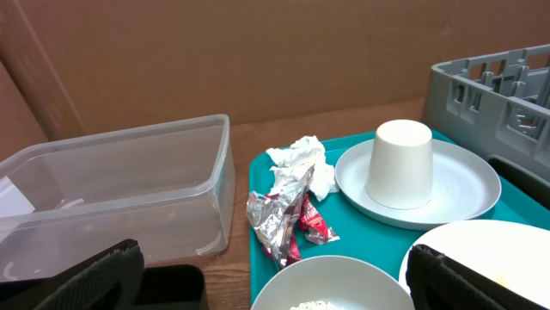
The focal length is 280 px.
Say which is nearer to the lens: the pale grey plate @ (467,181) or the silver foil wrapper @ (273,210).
The silver foil wrapper.
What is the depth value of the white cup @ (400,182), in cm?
30.6 centimeters.
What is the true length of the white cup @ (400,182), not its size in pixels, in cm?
10.2 centimeters.
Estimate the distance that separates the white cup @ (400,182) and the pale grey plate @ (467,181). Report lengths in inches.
4.4 inches.
